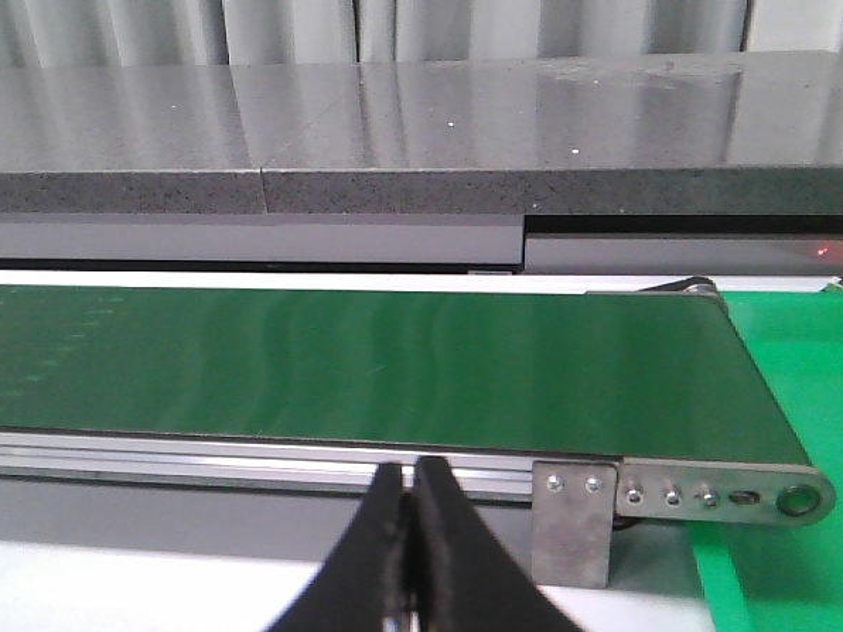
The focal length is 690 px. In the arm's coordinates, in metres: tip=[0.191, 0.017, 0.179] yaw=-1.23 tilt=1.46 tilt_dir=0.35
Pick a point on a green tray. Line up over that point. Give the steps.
Green tray: pixel (782, 587)
Where the gripper would land: below the image
Gap right in the image: about 0.152 m
Gap up in the image: about 0.134 m
Image right, in the arm's axes = (cos(yaw), sin(yaw)) = (cos(-1.23), sin(-1.23)) = (0.334, -0.942)
Image up, in the arm's axes = (-sin(yaw), cos(yaw)) = (0.942, 0.334)
Move = gap right * image right + gap up * image up = 0.152 * (0.334, -0.942) + 0.134 * (0.942, 0.334) = (0.177, -0.098) m
Target = tip + move = (0.191, 0.017) + (0.177, -0.098) = (0.368, -0.081) m
Length of the move = sqrt(0.177^2 + (-0.098)^2) = 0.202 m
Lined up before the move (within 0.02 m)? 0.202 >= 0.02, so no
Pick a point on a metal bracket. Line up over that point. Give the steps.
Metal bracket: pixel (572, 491)
Where the gripper would land: below the image
Gap right in the image: about 0.058 m
Gap up in the image: about 0.141 m
Image right, in the arm's axes = (cos(yaw), sin(yaw)) = (cos(-1.23), sin(-1.23)) = (0.334, -0.942)
Image up, in the arm's axes = (-sin(yaw), cos(yaw)) = (0.942, 0.334)
Move = gap right * image right + gap up * image up = 0.058 * (0.334, -0.942) + 0.141 * (0.942, 0.334) = (0.152, -0.008) m
Target = tip + move = (0.191, 0.017) + (0.152, -0.008) = (0.343, 0.009) m
Length of the move = sqrt(0.152^2 + (-0.008)^2) = 0.152 m
Lined up before the move (within 0.02 m)? 0.152 >= 0.02, so no
